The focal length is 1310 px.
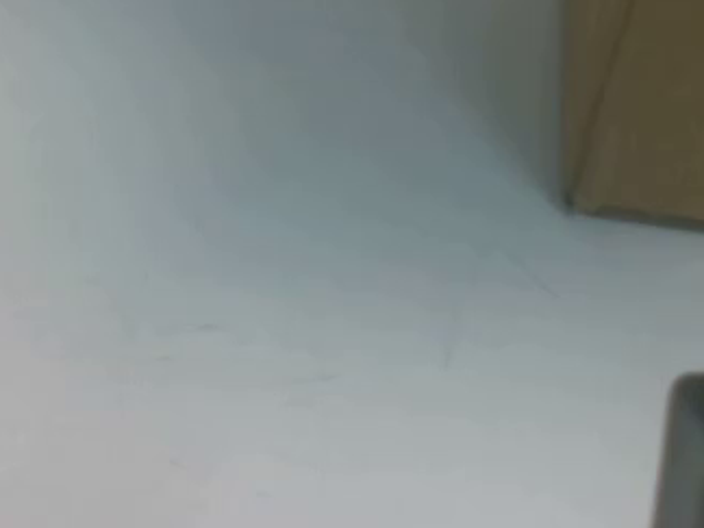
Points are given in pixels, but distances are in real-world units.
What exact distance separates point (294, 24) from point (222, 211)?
86mm

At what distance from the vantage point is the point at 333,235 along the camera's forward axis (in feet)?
1.044

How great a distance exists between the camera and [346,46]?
1.234 ft

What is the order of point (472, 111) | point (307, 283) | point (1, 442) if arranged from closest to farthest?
point (1, 442)
point (307, 283)
point (472, 111)

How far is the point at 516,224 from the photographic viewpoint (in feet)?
1.072

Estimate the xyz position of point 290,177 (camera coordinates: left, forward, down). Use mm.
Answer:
(16, 332, -22)

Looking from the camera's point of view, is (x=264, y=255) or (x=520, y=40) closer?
(x=264, y=255)

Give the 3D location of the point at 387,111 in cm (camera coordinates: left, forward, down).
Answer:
(-1.0, 35.5, -4.1)

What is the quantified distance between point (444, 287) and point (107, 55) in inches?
4.86

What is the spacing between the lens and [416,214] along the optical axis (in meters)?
0.327

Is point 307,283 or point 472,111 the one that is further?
point 472,111

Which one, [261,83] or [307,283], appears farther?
[261,83]

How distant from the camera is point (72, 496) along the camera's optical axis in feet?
0.841

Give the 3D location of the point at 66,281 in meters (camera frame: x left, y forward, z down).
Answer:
(0.066, 0.299, 0.004)

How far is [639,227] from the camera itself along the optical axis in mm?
330

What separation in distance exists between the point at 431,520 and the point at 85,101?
0.155 meters

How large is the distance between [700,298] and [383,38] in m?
0.123

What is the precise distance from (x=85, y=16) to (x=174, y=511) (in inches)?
6.90

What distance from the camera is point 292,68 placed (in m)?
0.367

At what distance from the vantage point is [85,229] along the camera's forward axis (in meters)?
0.312

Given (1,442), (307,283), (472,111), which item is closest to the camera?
(1,442)

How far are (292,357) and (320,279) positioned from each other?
26 mm

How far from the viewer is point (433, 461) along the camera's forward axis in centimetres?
27.1
